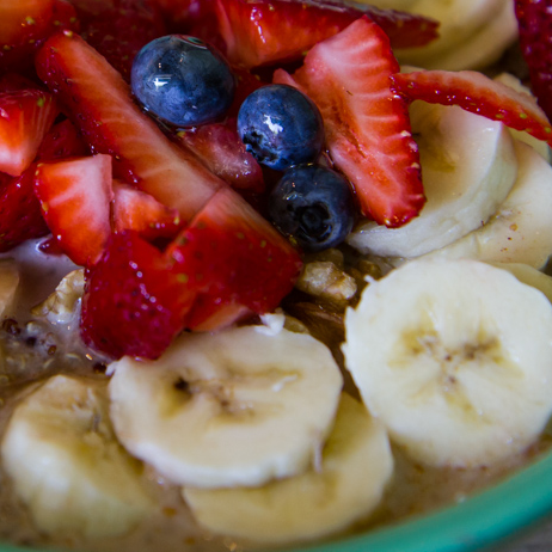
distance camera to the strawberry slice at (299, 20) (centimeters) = 19
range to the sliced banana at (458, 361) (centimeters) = 17
